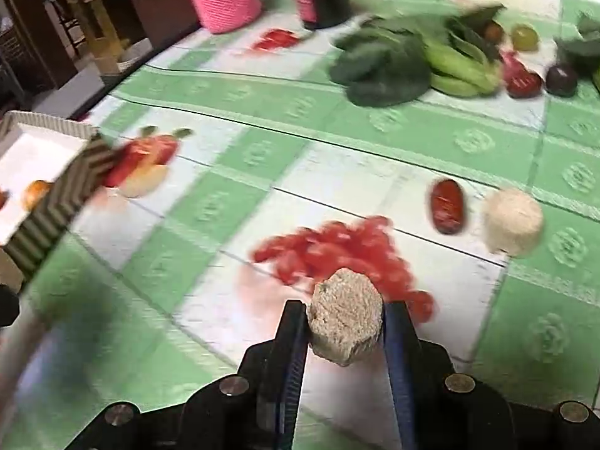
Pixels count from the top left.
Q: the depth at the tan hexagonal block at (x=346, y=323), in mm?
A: 112 millimeters.
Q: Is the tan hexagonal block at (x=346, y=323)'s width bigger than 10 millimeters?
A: Yes.
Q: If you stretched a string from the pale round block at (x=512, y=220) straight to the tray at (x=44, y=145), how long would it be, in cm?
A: 42.7 centimeters.
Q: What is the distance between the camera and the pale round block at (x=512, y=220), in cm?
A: 15.8 centimeters.
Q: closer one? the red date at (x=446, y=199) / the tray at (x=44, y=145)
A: The red date.
